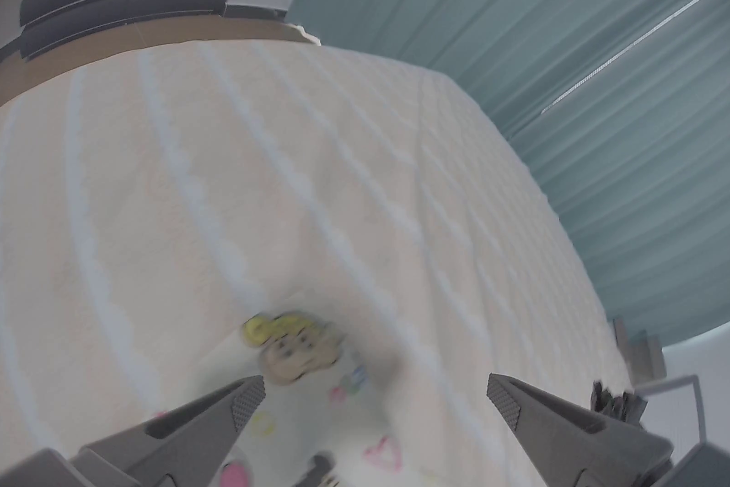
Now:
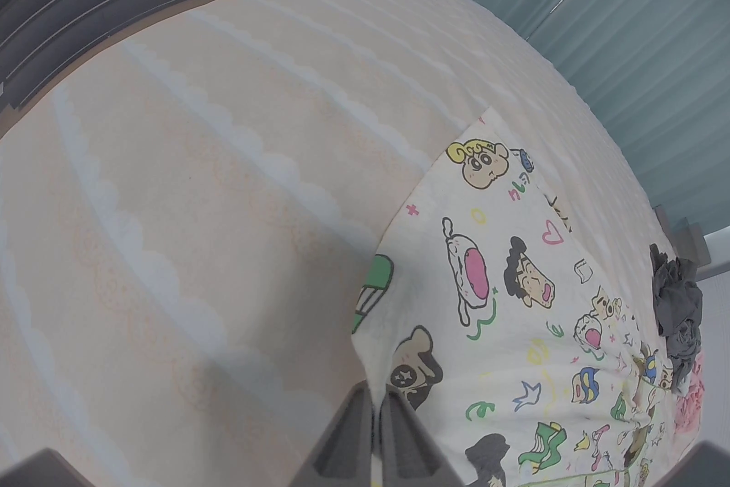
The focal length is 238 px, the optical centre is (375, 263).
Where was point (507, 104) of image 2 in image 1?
[397, 241]
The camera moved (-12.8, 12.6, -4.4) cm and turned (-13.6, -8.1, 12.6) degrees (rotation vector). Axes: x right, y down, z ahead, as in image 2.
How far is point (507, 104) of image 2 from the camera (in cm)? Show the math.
In image 1: (397, 241)
Lens distortion: too large to triangulate
Depth ≈ 24.3 cm
